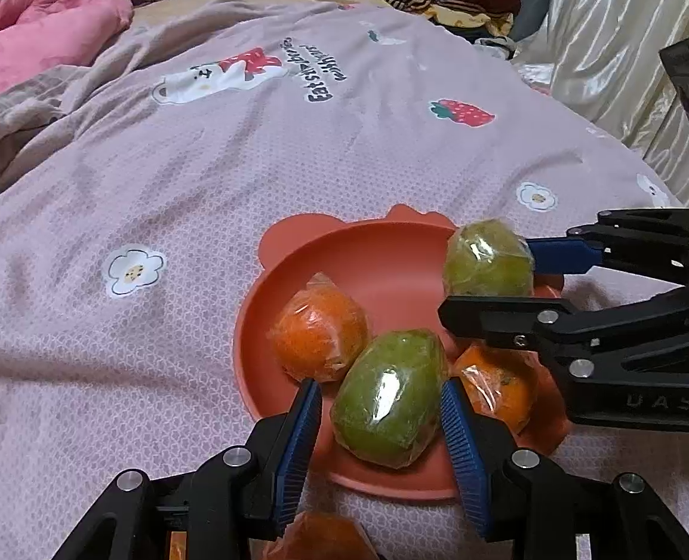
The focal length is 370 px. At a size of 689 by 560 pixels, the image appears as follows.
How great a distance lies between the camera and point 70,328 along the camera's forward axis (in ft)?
0.45

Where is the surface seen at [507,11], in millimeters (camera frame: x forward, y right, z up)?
(1279, 727, 1301)

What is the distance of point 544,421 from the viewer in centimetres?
13.2

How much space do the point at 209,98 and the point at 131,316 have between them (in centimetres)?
23.8

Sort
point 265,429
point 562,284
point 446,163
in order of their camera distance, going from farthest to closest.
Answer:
point 446,163 > point 562,284 > point 265,429

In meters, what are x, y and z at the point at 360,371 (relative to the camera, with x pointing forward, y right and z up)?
(0.126, 0.006, -0.032)

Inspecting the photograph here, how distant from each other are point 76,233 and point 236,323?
0.13 metres

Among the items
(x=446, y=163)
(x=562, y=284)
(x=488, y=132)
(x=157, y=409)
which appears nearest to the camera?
(x=157, y=409)

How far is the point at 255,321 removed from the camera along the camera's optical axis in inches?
6.15

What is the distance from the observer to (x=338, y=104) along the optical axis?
31.0cm

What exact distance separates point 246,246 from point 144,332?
0.236 ft

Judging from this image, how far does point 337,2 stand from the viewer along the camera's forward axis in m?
0.76

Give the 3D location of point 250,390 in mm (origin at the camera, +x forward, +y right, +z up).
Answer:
(133, -37, -42)

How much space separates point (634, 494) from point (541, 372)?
98mm

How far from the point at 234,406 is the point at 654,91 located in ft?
5.24

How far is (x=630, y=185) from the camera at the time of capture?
0.29 meters

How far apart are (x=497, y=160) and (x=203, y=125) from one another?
0.24 meters

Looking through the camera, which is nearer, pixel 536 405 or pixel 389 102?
pixel 536 405

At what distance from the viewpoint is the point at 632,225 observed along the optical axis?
0.450 feet

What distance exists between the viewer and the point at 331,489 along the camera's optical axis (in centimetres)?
12.6

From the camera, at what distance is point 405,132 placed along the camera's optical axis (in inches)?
11.31

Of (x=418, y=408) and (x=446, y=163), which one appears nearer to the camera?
(x=418, y=408)

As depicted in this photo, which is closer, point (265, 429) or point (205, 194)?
point (265, 429)
